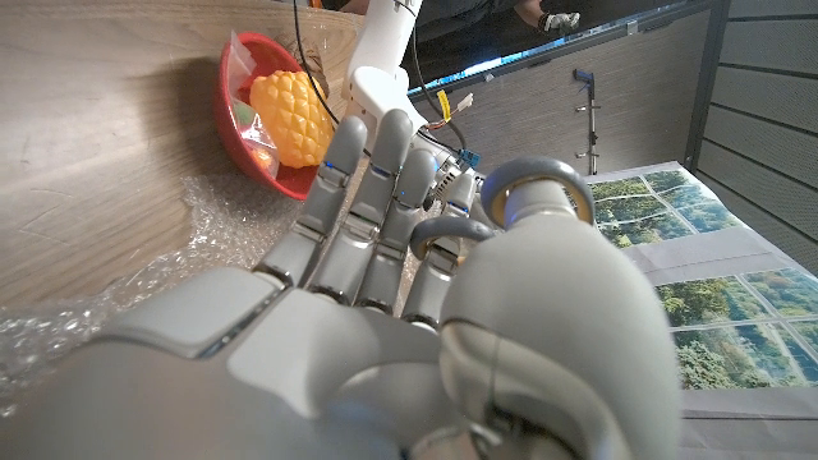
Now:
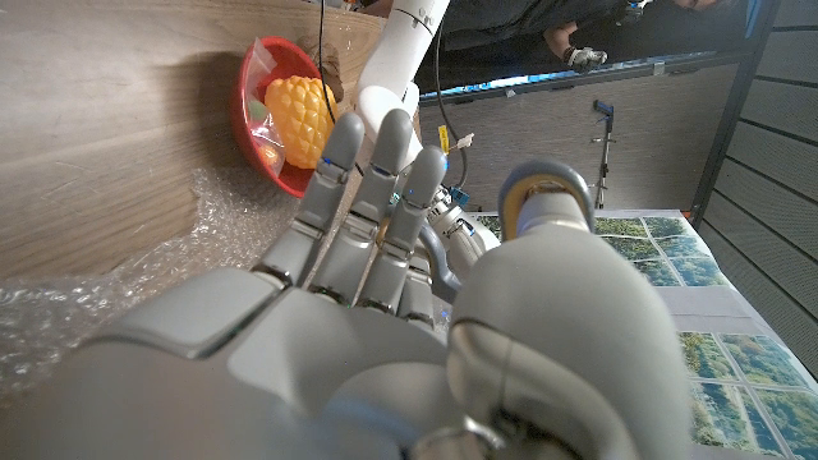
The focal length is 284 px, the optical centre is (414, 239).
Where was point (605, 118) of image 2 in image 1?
[586, 86]
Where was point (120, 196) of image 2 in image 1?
[109, 220]
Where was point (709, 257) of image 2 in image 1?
[717, 201]
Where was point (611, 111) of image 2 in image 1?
[591, 78]
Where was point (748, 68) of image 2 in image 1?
[720, 12]
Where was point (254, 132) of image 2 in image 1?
[244, 135]
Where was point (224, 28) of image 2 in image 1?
[196, 33]
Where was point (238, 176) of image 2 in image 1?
[232, 187]
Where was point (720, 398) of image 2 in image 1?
[757, 338]
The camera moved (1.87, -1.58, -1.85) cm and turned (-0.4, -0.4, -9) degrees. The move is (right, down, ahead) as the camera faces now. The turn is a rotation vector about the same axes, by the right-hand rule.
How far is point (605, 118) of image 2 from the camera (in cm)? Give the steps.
Same point in image 1: (586, 86)
Lens distortion: small, but non-square pixels can throw off triangulation
Estimated depth ≈ 177.9 cm
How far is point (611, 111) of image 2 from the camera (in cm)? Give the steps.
Same point in image 1: (591, 78)
Lens distortion: small, but non-square pixels can throw off triangulation
Estimated depth ≈ 175.3 cm
